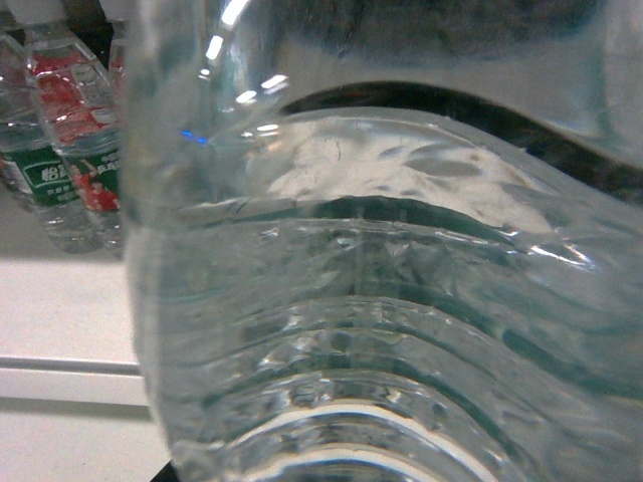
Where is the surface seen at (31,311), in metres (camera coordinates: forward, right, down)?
(0.350, -0.260, 0.054)

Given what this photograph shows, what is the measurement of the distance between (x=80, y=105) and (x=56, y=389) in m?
0.221

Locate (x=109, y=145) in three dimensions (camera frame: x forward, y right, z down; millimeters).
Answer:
(324, -178, -85)

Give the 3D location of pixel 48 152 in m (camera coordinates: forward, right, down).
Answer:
(0.343, -0.240, -0.084)

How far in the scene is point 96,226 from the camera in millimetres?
371

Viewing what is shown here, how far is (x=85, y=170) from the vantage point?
0.327 m

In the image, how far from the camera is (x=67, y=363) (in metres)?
0.310

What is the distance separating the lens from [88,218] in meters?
0.371

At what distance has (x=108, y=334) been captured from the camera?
1.071 feet

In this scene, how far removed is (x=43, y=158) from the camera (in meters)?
0.344

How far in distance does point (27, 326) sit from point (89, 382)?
0.084 meters

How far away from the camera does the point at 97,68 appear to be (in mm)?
304

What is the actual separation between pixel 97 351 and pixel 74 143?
0.543 feet

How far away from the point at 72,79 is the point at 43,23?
3.7 cm

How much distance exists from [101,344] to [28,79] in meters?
0.210

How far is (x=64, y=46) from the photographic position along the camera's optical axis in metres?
0.290

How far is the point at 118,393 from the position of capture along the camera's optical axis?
310mm
